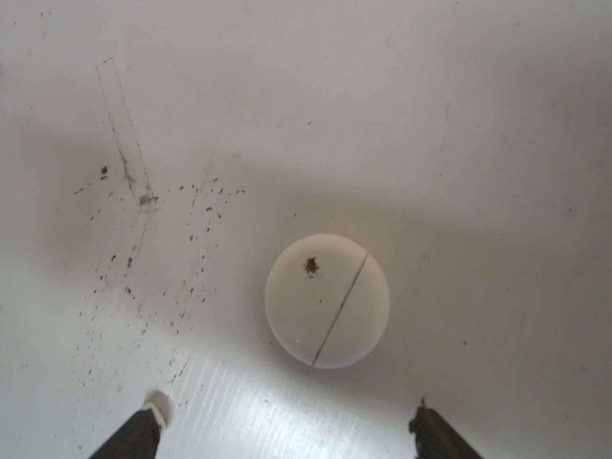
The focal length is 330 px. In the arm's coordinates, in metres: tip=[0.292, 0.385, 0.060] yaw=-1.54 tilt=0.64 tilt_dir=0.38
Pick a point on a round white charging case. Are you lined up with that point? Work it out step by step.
Round white charging case: pixel (327, 301)
Going straight down, the gripper lands at: (309, 380)
Offset right in the image: about 0.011 m
Offset up in the image: about 0.034 m
Image right, in the arm's axes = (cos(yaw), sin(yaw)) = (cos(-1.54), sin(-1.54)) = (0.031, -1.000)
Image up, in the arm's axes = (-sin(yaw), cos(yaw)) = (1.000, 0.031)
Move = offset right * image right + offset up * image up = 0.011 * (0.031, -1.000) + 0.034 * (1.000, 0.031) = (0.034, -0.010) m
New position = tip + move = (0.292, 0.385) + (0.034, -0.010) = (0.326, 0.375) m
Distance to move = sqrt(0.034^2 + (-0.010)^2) = 0.035 m
Lined up (within 0.02 m)? 0.035 >= 0.02, so no
